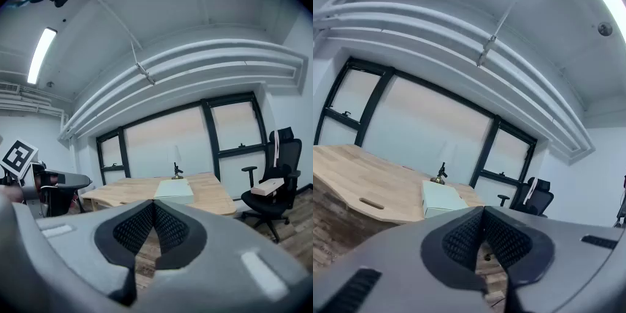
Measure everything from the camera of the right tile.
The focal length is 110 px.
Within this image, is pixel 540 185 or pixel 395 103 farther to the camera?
pixel 540 185

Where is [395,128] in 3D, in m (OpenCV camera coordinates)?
(-0.941, -0.341, 1.252)

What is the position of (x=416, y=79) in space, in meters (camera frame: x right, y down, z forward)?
(-0.716, -0.994, 1.207)

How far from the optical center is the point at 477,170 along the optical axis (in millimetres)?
1508

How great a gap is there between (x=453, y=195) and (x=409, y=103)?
4.207 ft

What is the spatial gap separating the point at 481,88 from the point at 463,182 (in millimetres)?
1240

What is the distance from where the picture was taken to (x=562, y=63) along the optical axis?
1158 millimetres

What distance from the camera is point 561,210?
5.413 feet

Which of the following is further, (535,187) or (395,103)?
(535,187)

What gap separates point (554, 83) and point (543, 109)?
0.84m

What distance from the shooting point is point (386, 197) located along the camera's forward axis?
458 millimetres

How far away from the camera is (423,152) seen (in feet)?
4.49

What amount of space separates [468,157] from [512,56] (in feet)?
4.09

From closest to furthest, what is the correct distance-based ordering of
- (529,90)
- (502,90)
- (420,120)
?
(529,90), (502,90), (420,120)

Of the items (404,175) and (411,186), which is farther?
(404,175)

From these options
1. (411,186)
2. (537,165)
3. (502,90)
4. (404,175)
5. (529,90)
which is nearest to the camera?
(411,186)

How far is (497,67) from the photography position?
0.87 m

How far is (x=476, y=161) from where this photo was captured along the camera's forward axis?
5.105ft

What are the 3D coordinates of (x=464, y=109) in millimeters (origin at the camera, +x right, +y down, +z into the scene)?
(-78, -641, 1447)

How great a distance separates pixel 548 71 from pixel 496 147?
5.320 ft

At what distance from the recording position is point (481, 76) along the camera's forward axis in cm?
107.3

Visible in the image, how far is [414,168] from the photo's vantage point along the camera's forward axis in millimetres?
1355

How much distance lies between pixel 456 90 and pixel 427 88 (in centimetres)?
39.6
